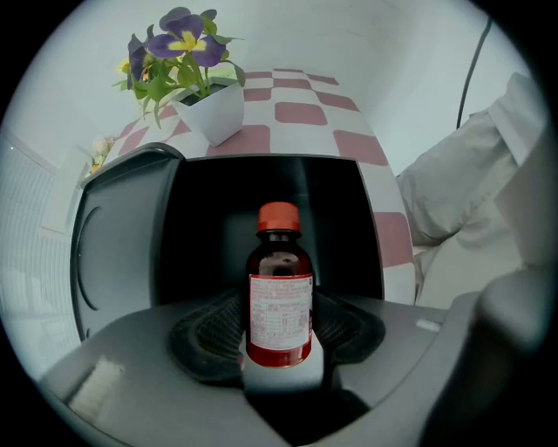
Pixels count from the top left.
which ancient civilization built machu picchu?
the inca

how far away is the open black box at (214, 227) from the camera in this shot
Answer in cm.
13.0 cm, roughly.

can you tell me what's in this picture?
a gripper is at a small dark bottle with a red cap in front of an open black box, with a potted flower and a checkered surface behind it.

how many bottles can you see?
there's just one bottle.

If I'm looking through this camera, how far away is the spot at (311, 238)? Answer in cm.
It's 13.0 cm away.

